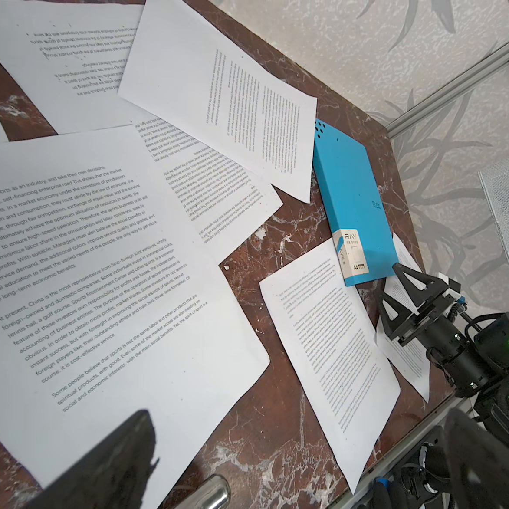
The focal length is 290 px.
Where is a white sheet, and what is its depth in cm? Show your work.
Position in the image: (193, 80)
Edges: (134, 39), (313, 142)
Size in the image = sqrt((313 - 134)**2 + (142 - 39)**2) = 207 px
True size ~ 29.5 cm
Depth = focal length * true size / size in the image = 290 * 29.5 / 207 = 41.3 cm
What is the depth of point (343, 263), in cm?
51.0
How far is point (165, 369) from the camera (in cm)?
27.6
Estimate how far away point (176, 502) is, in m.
0.25
